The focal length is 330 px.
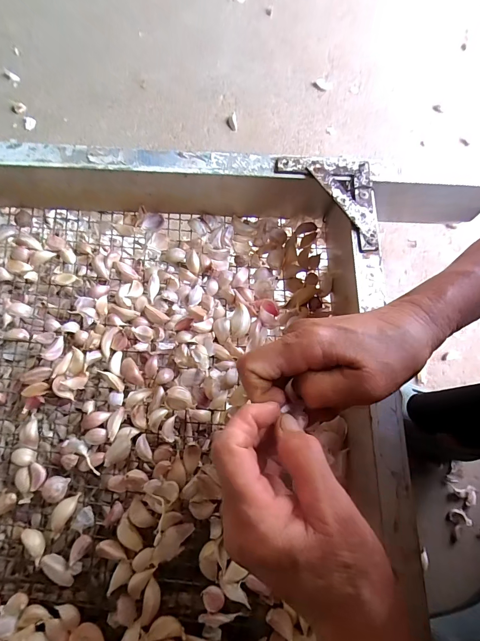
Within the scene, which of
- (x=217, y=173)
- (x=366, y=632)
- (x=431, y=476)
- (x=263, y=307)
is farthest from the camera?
(x=431, y=476)

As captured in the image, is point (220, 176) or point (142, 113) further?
point (142, 113)

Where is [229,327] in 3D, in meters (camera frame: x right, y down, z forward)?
(-0.011, 0.007, 0.342)

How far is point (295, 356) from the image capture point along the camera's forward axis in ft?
0.675

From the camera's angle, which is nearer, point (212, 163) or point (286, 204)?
point (212, 163)

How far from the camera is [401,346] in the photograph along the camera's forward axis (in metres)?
0.202

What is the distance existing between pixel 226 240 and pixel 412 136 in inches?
20.89

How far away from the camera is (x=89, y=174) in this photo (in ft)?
1.036

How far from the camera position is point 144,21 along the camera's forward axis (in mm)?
630

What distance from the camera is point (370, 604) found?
150 mm

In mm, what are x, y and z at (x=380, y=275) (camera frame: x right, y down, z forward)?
(122, -39, 286)

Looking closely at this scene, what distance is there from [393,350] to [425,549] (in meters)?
0.383

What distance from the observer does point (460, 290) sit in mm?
223

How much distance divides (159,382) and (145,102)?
512 mm

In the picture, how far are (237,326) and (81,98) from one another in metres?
0.517

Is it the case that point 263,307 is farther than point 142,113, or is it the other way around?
point 142,113

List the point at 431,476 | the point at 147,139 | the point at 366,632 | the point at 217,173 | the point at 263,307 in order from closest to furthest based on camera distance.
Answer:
the point at 366,632
the point at 217,173
the point at 263,307
the point at 431,476
the point at 147,139

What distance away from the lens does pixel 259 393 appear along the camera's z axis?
215 mm

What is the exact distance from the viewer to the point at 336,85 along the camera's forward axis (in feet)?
2.151

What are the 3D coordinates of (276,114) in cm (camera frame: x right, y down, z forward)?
(6.7, -37.6, 59.9)

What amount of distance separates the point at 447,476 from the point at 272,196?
1.451ft

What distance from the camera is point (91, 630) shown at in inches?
10.77

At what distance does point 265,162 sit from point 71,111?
43.1 centimetres
